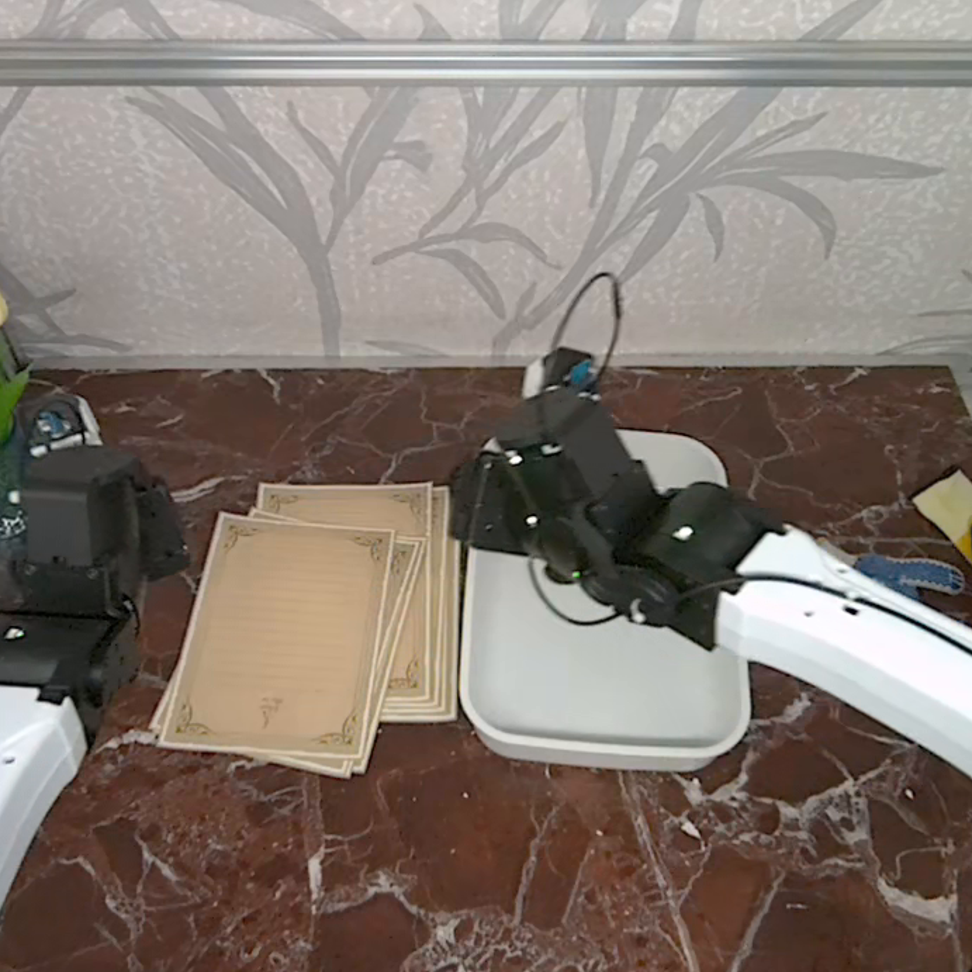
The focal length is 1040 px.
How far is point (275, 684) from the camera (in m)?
0.96
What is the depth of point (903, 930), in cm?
83.1
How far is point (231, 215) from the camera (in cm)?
111.8
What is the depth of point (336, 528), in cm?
109.3
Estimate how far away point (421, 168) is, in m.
1.07
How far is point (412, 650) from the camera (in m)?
0.99
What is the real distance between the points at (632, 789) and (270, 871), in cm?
31.7
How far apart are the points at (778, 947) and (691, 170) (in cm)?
73.7
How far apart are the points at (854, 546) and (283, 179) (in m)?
0.71
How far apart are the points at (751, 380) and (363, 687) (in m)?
0.59
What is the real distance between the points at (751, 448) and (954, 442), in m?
0.23
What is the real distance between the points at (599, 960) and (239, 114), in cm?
83.3
